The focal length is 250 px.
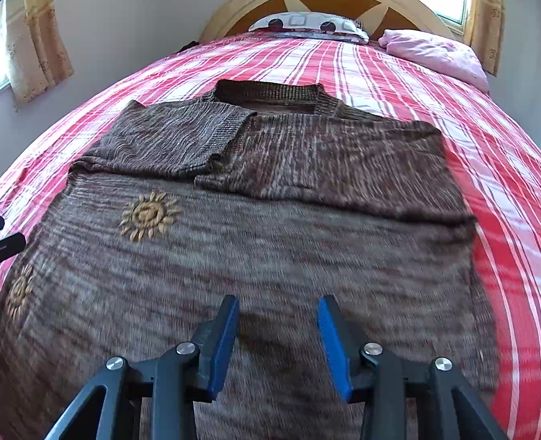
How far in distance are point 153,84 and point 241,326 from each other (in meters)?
0.614

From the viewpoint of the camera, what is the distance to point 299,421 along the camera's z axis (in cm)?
8.3

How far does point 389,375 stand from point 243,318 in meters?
0.084

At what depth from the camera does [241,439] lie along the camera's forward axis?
78 mm

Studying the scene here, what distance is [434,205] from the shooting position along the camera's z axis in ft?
0.524

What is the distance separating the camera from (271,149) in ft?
0.758

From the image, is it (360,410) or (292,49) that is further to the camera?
(292,49)

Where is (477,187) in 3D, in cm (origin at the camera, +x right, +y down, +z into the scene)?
(23.3, -4.3, 20.1)

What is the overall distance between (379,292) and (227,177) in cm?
14.1

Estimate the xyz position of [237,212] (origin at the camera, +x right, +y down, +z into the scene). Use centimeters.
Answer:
(-2.4, -0.6, 18.1)

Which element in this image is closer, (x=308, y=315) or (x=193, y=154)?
(x=308, y=315)

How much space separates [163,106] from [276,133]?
0.666 feet

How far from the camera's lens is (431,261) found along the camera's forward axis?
0.429ft

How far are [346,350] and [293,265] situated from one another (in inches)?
3.00

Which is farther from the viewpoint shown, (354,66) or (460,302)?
(354,66)

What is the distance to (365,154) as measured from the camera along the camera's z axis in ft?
0.713

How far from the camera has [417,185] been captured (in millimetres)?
182

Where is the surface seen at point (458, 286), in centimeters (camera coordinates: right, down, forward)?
(11.6, 3.9, 11.3)

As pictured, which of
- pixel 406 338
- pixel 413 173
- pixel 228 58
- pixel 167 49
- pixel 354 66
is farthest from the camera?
pixel 167 49

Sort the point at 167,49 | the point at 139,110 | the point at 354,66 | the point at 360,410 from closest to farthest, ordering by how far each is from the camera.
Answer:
the point at 360,410, the point at 139,110, the point at 354,66, the point at 167,49

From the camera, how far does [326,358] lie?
4.08 inches

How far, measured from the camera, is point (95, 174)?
238mm

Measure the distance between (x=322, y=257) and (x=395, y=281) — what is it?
1.85 inches
